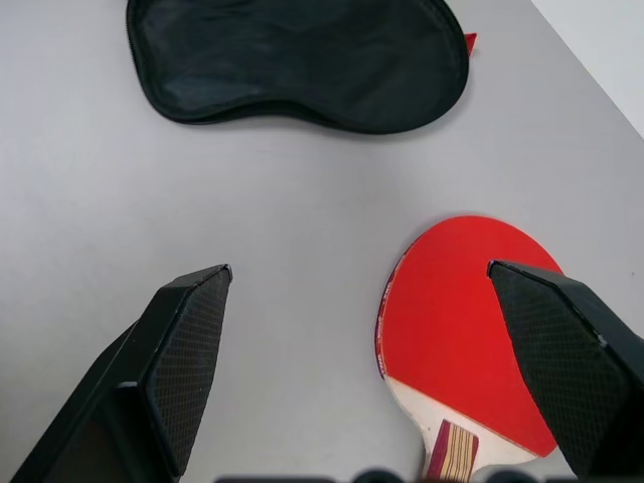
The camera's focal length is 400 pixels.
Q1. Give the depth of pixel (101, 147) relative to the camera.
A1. 0.25 m

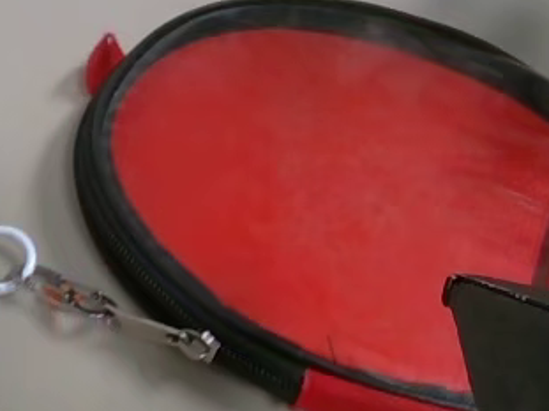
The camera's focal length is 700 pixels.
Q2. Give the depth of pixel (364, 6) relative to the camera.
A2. 0.29 m

